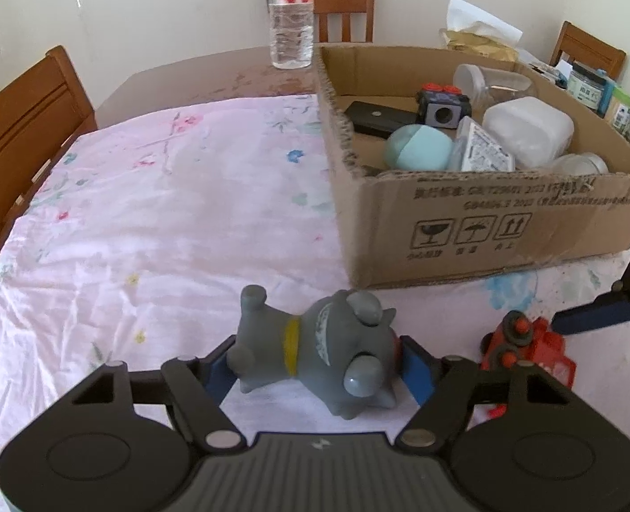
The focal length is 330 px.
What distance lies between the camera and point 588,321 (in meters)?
0.13

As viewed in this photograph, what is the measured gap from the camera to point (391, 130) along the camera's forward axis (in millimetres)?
255

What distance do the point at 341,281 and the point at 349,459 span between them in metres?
0.14

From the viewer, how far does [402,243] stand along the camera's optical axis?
5.95 inches

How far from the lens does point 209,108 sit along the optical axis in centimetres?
33.6

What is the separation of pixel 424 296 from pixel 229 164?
0.18m

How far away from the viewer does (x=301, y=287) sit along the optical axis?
183 mm

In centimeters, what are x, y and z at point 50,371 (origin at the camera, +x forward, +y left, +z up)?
(14.1, 15.8, -6.8)

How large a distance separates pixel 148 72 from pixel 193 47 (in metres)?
0.68

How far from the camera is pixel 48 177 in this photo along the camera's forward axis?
0.935 feet

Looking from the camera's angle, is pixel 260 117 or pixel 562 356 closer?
pixel 562 356

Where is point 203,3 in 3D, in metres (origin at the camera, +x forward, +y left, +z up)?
(0.891, 0.407, 0.913)

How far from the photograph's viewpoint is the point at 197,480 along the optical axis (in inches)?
1.73

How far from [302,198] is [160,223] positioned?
0.10 meters

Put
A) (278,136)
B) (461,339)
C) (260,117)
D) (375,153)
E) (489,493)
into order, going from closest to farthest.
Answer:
(489,493), (461,339), (375,153), (278,136), (260,117)

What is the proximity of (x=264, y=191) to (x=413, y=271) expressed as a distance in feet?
0.41

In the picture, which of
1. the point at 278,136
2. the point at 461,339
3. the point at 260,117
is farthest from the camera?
the point at 260,117

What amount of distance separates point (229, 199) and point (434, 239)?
0.15 m

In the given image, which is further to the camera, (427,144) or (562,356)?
(427,144)

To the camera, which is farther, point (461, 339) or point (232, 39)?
point (232, 39)

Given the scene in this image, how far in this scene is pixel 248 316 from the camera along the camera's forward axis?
0.433 feet

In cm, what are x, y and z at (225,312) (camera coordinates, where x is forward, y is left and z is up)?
(17.2, 4.8, -3.0)

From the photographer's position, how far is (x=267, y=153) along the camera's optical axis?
10.69 inches
